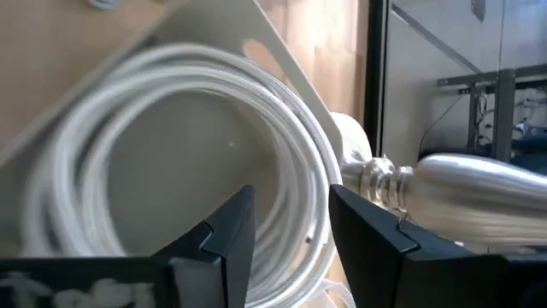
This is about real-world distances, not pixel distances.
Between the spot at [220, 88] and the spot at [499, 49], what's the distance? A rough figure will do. Roughly 4.89 m.
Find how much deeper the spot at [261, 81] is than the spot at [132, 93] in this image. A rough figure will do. It's 0.03 m farther away.
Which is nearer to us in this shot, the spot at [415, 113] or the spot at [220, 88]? Pretty sure it's the spot at [220, 88].
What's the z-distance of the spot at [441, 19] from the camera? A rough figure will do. Close to 2.61 m.
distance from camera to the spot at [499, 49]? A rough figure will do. It's roughly 3.71 m from the lens.
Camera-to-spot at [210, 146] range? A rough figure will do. It's about 0.21 m away.
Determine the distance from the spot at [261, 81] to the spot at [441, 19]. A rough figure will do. Somewhere around 3.16 m.
